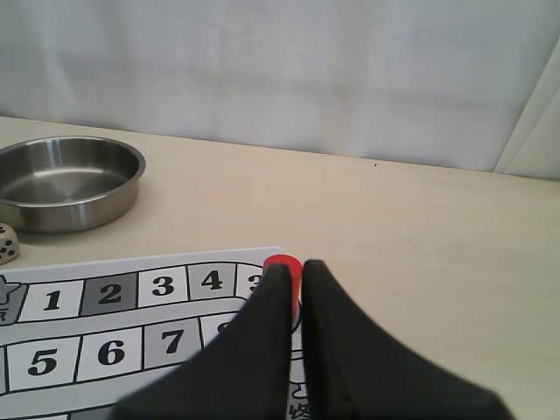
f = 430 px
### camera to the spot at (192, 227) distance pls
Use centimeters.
49.4 centimeters or so.

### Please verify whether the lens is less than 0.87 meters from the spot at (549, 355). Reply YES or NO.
YES

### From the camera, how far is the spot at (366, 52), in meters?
0.639 meters, roughly.

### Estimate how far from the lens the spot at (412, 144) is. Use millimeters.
710 millimeters, roughly.

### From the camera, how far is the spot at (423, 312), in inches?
I'd say 16.2 inches.

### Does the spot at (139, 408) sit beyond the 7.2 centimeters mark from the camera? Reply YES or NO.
NO

